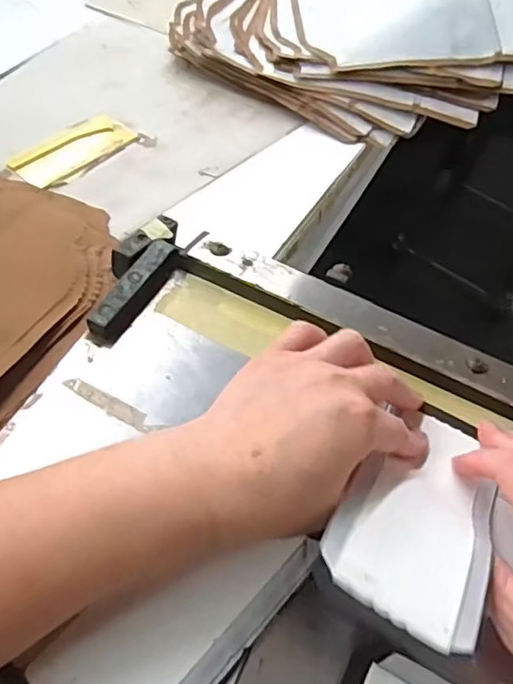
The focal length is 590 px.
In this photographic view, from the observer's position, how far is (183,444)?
259 mm

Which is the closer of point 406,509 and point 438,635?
point 438,635

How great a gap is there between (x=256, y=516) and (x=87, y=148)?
53.8 cm

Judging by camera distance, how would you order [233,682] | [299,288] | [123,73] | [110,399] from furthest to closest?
1. [123,73]
2. [299,288]
3. [110,399]
4. [233,682]

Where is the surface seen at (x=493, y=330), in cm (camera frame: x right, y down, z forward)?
(65.5, -3.3, 165.3)

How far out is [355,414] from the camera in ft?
0.890

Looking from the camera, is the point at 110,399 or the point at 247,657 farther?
the point at 110,399

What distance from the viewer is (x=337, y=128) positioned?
700 mm

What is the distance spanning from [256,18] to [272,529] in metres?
0.726

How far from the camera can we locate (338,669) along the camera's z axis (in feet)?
0.911

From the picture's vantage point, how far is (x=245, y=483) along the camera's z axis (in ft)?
0.824

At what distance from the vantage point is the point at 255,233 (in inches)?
23.01

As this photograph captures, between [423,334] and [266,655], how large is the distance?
214 millimetres

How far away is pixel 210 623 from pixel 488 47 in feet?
2.333

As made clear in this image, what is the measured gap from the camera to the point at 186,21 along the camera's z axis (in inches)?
30.55

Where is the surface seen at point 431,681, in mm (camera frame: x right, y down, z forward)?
(78, 151, 274)

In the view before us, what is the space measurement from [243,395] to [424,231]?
1460 millimetres

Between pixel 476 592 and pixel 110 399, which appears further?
pixel 110 399

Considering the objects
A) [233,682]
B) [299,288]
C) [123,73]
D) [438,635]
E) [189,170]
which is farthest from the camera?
[123,73]

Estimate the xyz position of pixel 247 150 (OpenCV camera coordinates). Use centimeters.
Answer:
(-1.1, -22.5, 67.7)

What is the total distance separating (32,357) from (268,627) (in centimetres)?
27.3

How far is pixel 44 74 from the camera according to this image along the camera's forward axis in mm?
748

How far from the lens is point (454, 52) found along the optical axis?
2.314ft
